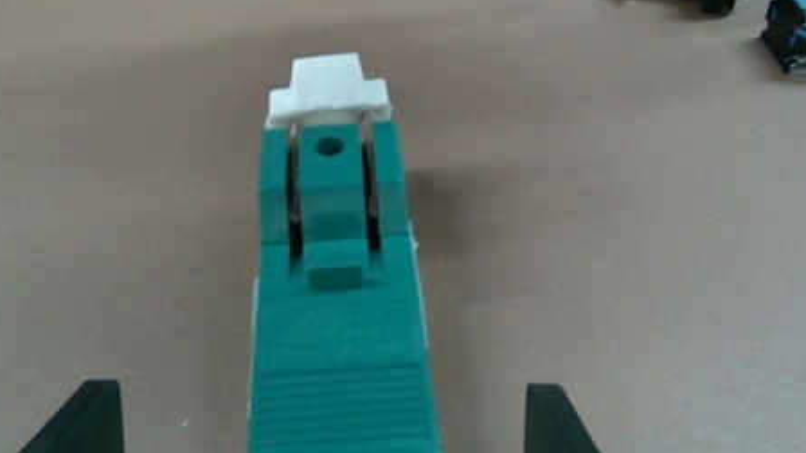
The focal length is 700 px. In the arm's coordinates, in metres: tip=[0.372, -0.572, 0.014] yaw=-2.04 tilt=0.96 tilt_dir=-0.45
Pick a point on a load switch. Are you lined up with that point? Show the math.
Load switch: at (335, 331)
Where the gripper would land if it went straight down: (323, 423)
Error right in the picture ≈ 0.003 m
Error up in the picture ≈ 0.021 m
Picture right, in the arm's axes = (cos(yaw), sin(yaw)) = (cos(-2.04), sin(-2.04)) = (-0.452, -0.892)
Picture up, in the arm's axes = (-sin(yaw), cos(yaw)) = (0.892, -0.452)
Move = error right × picture right + error up × picture up = 0.003 × (-0.452, -0.892) + 0.021 × (0.892, -0.452) = (0.017, -0.012) m
Target = tip + move = (0.372, -0.572) + (0.017, -0.012) = (0.389, -0.584) m
Distance to move = √(0.017² + (-0.012)²) = 0.021 m
Lined up (within 0.02 m)? 0.021 ≥ 0.02, so no
